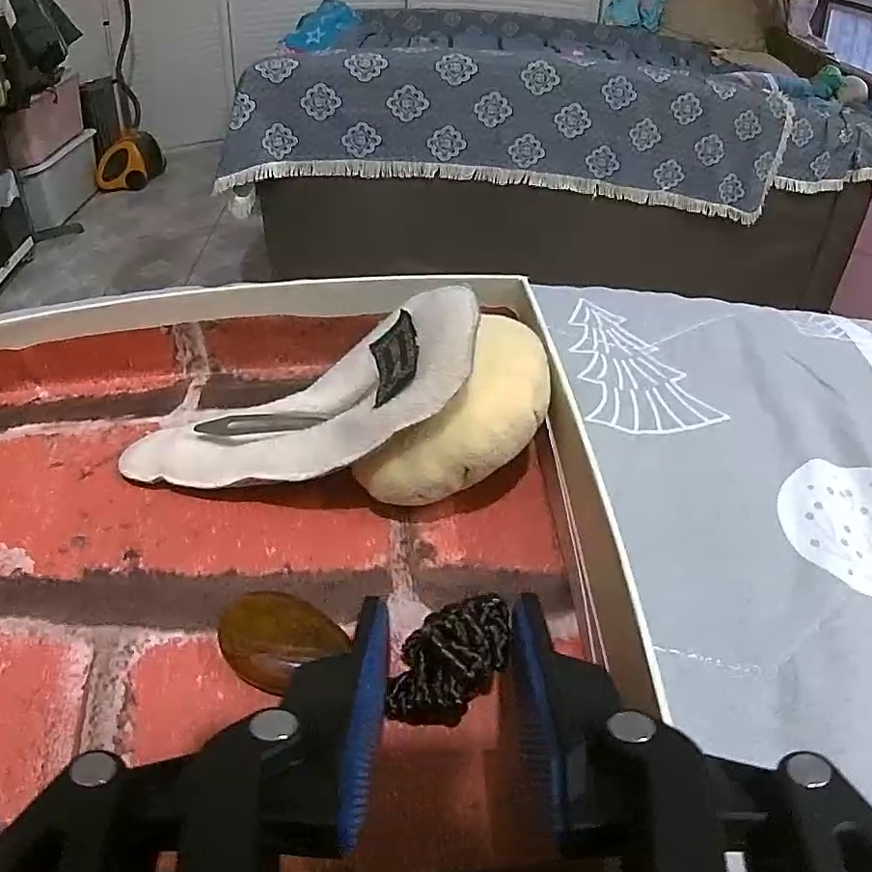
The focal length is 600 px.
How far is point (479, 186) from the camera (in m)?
1.221
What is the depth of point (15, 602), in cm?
13.9
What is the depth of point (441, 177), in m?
1.198
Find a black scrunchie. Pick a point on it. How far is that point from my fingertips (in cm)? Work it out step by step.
Where the fingertips would meet: pixel (447, 632), depth ~ 12.9 cm
Black scrunchie: pixel (451, 657), depth ~ 11.9 cm
Ahead = object depth - fingertip depth = 11.9 - 12.9 = -1.0 cm
Right of the fingertips ~ 0.1 cm
Down from the fingertips ~ 0.3 cm
Straight-line distance = sqrt(ahead**2 + right**2 + down**2) = sqrt((-1.0)**2 + 0.1**2 + 0.3**2) = 1.0 cm
